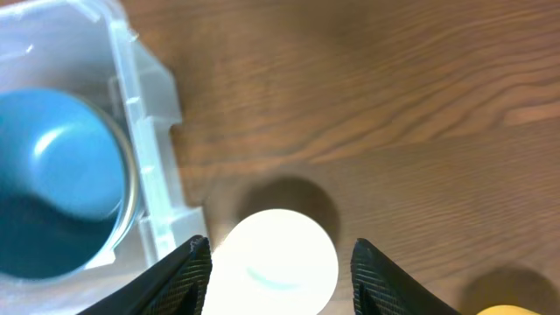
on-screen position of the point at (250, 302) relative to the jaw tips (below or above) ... below
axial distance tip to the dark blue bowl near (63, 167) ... 0.195 meters
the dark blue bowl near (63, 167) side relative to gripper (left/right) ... left
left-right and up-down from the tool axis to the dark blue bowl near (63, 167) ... left 0.230 meters, then down 0.065 meters
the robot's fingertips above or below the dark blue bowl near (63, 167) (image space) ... below
